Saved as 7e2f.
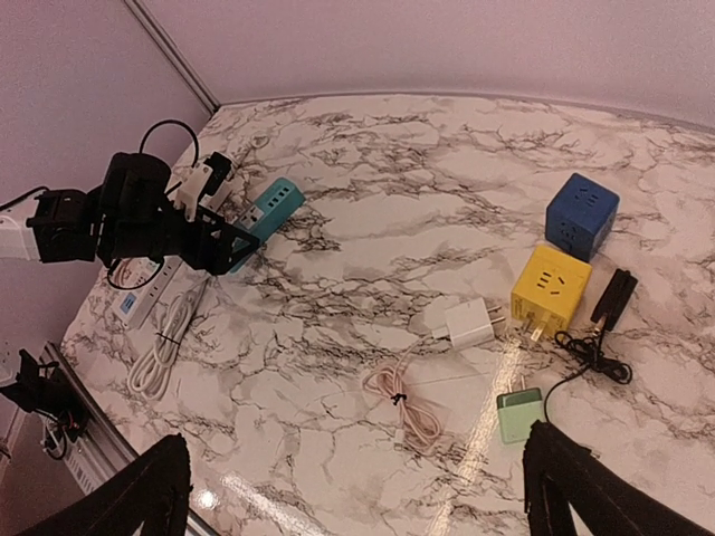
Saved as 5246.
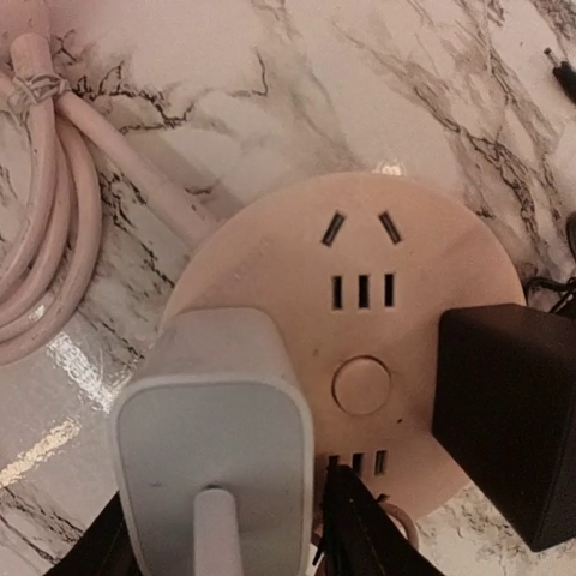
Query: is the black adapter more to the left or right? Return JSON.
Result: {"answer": "right"}
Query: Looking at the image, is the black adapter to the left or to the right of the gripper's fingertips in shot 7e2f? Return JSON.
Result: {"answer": "right"}
